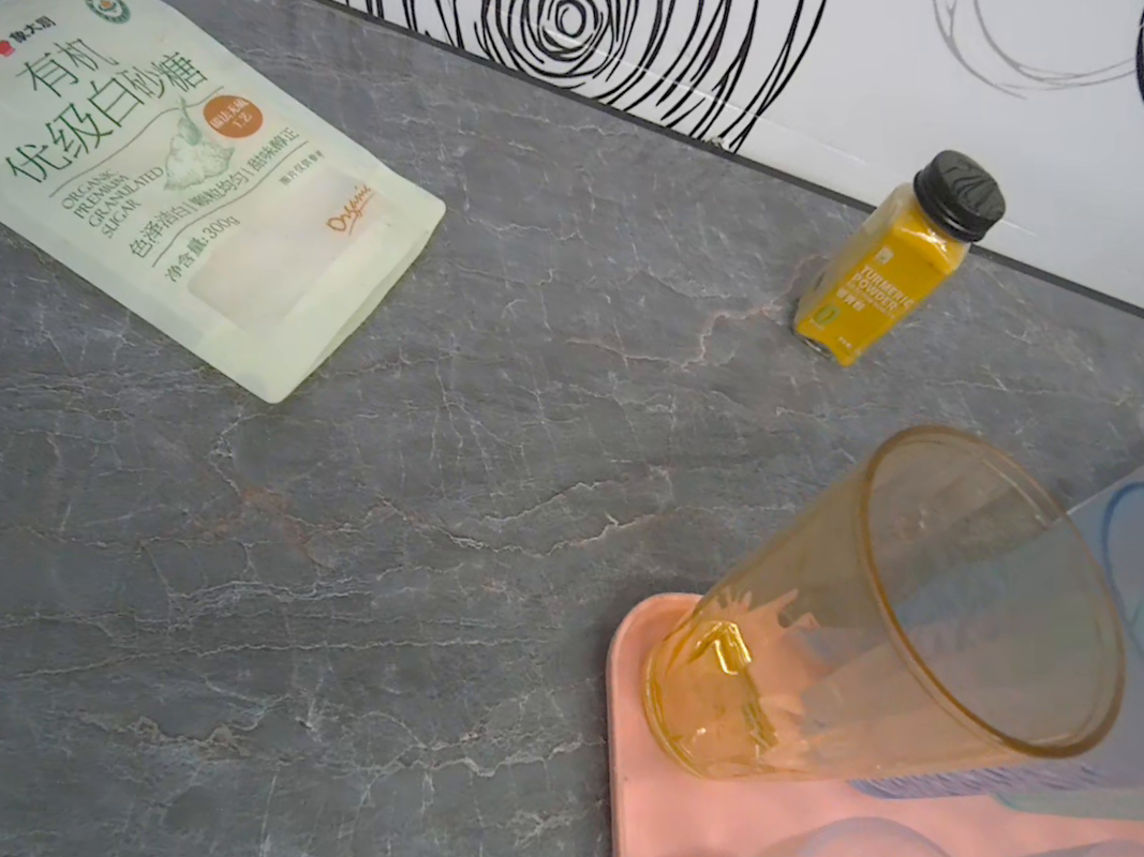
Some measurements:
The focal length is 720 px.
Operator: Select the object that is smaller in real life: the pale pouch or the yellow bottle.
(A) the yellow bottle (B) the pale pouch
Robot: (A)
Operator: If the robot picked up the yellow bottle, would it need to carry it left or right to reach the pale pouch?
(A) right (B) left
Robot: (B)
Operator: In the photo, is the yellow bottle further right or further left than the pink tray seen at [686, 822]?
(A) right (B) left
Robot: (A)
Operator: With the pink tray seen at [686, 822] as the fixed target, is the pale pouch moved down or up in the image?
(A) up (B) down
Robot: (B)
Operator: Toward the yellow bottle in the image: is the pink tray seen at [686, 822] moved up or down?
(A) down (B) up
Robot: (B)
